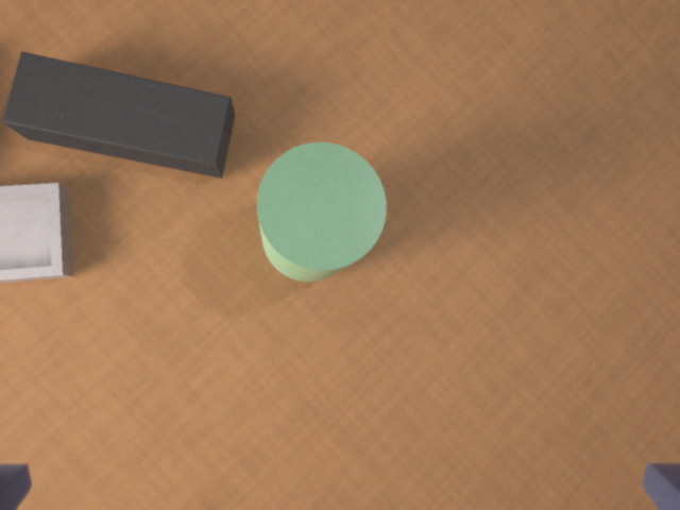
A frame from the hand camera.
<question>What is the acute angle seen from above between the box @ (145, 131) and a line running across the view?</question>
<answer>10°</answer>
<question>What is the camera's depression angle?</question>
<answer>80°</answer>
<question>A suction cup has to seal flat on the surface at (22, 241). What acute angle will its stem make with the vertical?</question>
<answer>0°</answer>
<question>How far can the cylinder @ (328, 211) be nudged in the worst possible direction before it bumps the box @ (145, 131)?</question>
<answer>1.2 inches</answer>
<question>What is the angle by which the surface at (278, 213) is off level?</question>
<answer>0°</answer>
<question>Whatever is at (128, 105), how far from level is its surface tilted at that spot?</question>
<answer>0°</answer>
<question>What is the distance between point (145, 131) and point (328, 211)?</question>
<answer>4.3 inches</answer>
